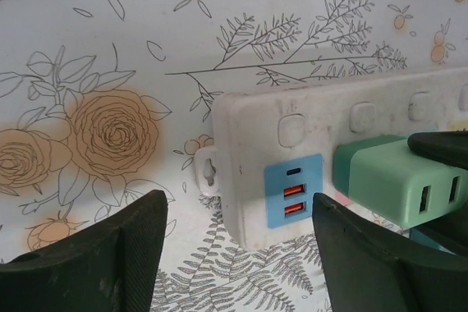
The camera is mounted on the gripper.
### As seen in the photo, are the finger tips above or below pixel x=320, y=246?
above

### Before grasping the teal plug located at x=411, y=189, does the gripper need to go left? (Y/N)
N

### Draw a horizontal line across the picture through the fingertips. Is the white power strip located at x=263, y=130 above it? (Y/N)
Y

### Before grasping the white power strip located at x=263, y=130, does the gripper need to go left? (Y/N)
N

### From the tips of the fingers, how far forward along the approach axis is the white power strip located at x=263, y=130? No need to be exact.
2 cm

